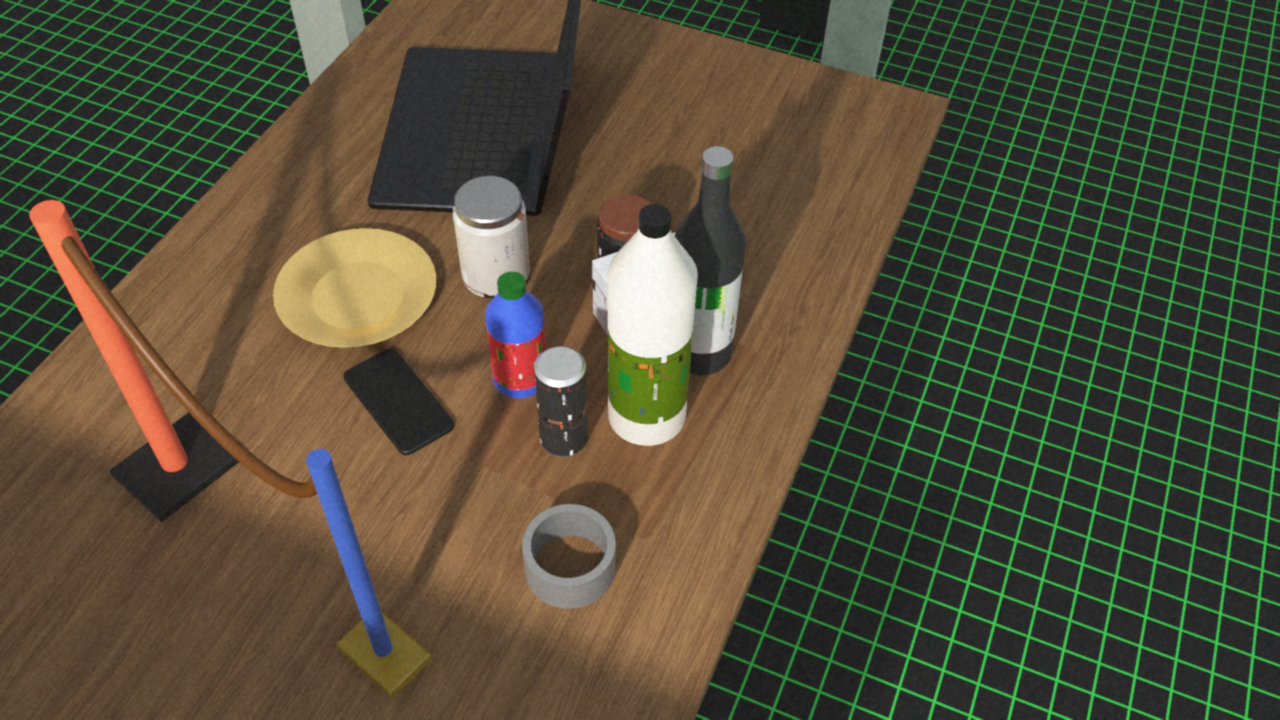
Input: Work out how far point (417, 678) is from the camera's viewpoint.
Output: 3.7 feet
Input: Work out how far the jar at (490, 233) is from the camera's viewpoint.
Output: 4.5 feet
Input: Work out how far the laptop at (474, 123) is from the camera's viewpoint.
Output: 5.4 feet
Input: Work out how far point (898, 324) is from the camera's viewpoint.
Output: 7.9 feet
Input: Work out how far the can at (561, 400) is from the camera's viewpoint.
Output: 4.0 feet
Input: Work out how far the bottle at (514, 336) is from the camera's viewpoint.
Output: 4.2 feet
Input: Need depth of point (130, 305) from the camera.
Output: 4.7 feet
